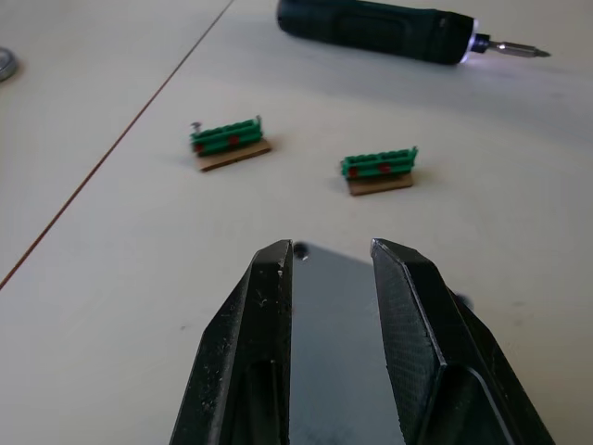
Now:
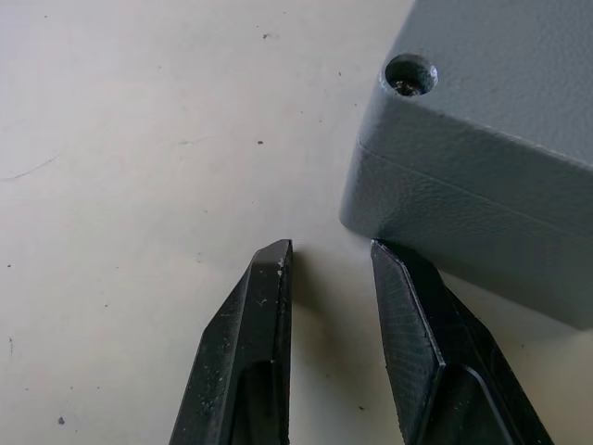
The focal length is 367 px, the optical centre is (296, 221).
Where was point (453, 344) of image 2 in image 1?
on the gripper
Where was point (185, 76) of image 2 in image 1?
[131, 373]
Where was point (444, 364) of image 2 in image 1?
on the gripper
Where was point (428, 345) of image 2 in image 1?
on the gripper
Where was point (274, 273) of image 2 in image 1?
on the gripper
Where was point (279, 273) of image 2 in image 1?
on the gripper
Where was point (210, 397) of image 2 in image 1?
on the gripper
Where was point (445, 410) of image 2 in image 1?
on the gripper
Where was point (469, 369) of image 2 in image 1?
on the gripper
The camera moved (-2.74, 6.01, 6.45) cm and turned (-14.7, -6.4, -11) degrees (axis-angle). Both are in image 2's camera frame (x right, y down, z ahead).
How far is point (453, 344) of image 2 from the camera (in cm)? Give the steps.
Match in image 1: it moves with the camera, so can't triangulate
Depth: about 6.0 cm
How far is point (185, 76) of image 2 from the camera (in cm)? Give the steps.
Match in image 1: (131, 373)
Lens distortion: small
Corrected for the turn = (131, 373) rotated by (14.7, 6.4, 11) degrees = (171, 241)
Parallax in y = 241 - 76 = 165 px
Pixels from centre = 241 - 221 = 20 px
Depth = (focal length * move down - pixels from centre * move ahead) / parallax = (367 * 6.01 - 20 * 6.45) / 165 = (2205.67 - 129) / 165 = 2076.67 / 165 = 12.6 cm
